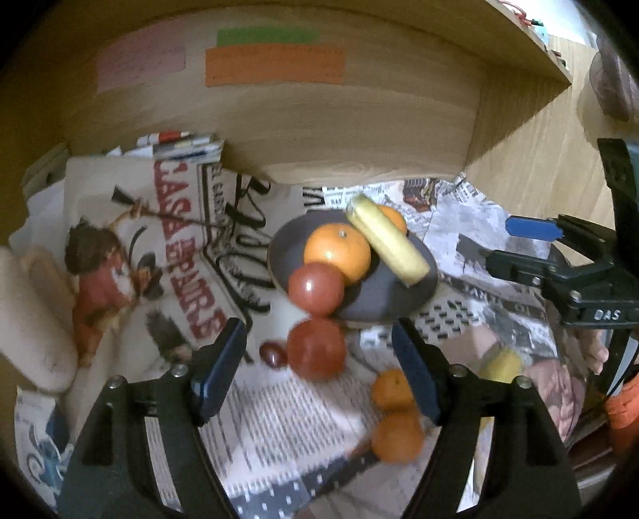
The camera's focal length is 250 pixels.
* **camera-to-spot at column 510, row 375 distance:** 14 centimetres
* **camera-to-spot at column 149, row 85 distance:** 21 centimetres
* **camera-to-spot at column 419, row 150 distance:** 42 centimetres
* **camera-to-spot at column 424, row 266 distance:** 24 centimetres
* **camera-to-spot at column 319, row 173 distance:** 40 centimetres
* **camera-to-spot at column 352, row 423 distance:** 15 centimetres
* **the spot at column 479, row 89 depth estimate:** 35 centimetres
